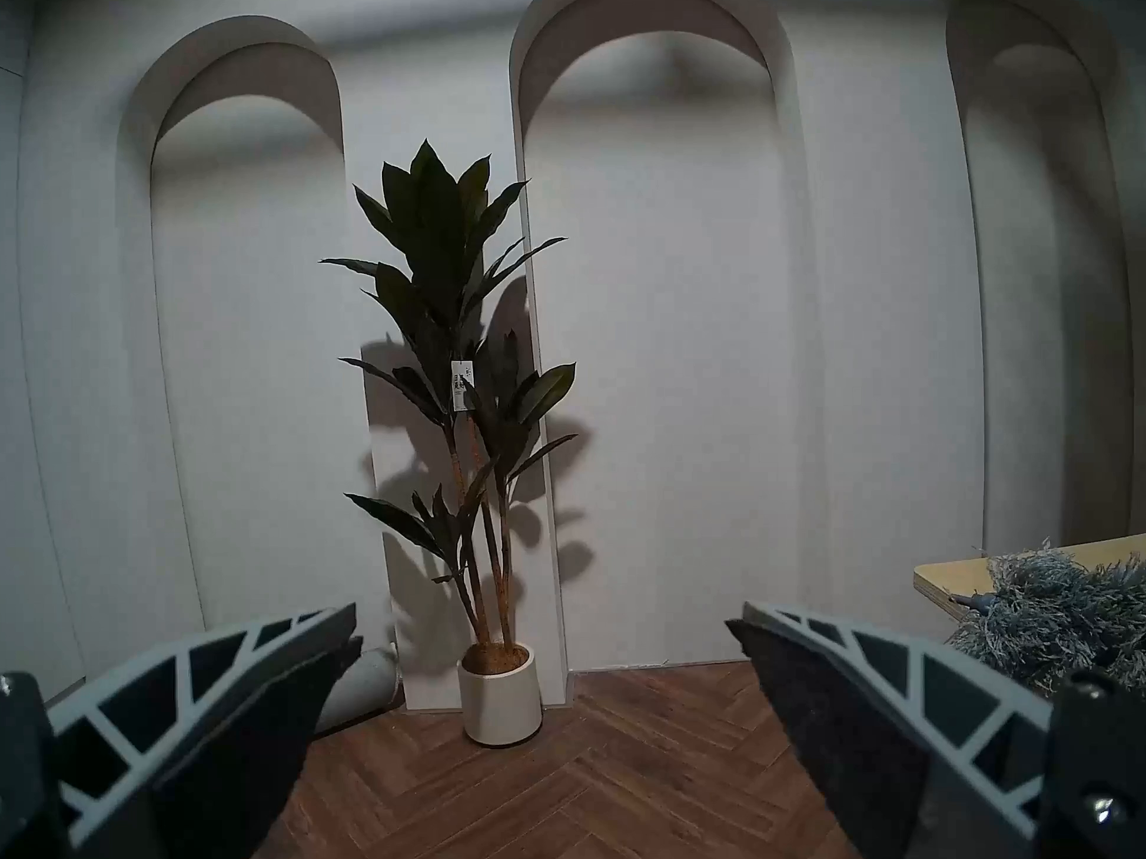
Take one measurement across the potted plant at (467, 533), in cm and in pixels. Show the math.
True size ≈ 147.7 cm
Edge pixels: (434, 152), (486, 743)
Size in pixels = √((486 − 434)² + (743 − 152)²) = 593 px
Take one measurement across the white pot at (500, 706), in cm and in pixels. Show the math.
True size ≈ 21.4 cm
Edge pixels: (461, 702), (539, 691)
Size in pixels = √((539 − 461)² + (702 − 691)²) = 79 px
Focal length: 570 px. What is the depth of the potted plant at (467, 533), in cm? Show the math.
Distance from the camera = focal length × true size ÷ size in pixels = 570 × 147.7 ÷ 593 = 142.0 cm
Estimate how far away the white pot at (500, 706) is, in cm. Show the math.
Distance from the camera = focal length × true size ÷ size in pixels = 570 × 21.4 ÷ 79 = 154.4 cm
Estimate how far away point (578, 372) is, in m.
1.777
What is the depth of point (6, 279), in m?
1.542
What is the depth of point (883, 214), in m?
1.497
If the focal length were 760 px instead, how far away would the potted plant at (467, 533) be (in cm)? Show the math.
Distance from the camera = focal length × true size ÷ size in pixels = 760 × 147.7 ÷ 593 = 189.3 cm
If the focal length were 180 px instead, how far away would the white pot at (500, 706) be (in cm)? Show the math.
Distance from the camera = focal length × true size ÷ size in pixels = 180 × 21.4 ÷ 79 = 48.8 cm
